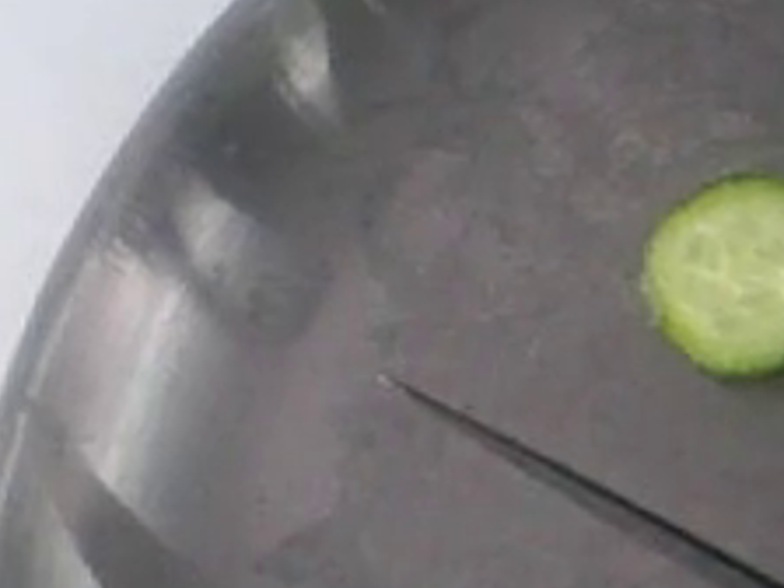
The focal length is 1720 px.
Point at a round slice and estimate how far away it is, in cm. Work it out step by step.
Position in the image: (740, 278)
Opposite edges: (740, 176), (740, 376)
Apparent size = 376 - 176 = 200 px
True size ≈ 2.5 cm
Depth = focal length · true size / apparent size = 1720 · 2.5 / 200 = 21.5 cm
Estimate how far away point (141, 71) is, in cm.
22.1
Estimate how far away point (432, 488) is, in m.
0.208
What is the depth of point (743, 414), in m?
0.211
